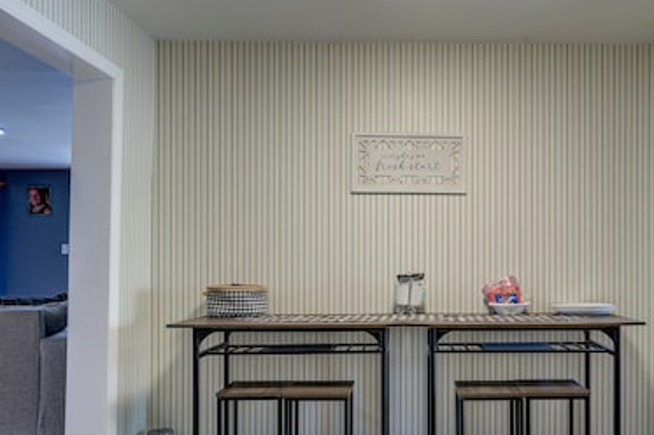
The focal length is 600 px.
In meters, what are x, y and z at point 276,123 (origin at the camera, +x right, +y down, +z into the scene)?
(-0.27, -0.52, 3.50)

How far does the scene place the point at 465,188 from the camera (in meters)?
3.33

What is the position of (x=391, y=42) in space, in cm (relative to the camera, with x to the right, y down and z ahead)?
(38, -98, 345)

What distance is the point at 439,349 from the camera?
314 centimetres

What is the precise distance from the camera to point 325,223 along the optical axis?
342cm

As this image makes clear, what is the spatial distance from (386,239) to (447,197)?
0.42 m

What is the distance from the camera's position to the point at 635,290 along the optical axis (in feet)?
10.4

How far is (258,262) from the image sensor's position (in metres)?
3.45

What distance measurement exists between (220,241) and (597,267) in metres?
2.13

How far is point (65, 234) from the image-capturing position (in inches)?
327

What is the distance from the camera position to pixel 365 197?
3397mm

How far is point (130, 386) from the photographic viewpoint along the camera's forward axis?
10.6 feet

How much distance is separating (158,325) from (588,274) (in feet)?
7.94

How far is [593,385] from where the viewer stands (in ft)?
10.3

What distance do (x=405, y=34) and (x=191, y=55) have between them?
47.6 inches

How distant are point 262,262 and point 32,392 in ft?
4.86

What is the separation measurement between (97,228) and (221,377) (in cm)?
103

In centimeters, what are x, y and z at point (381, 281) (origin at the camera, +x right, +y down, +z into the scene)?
(31, 36, 335)
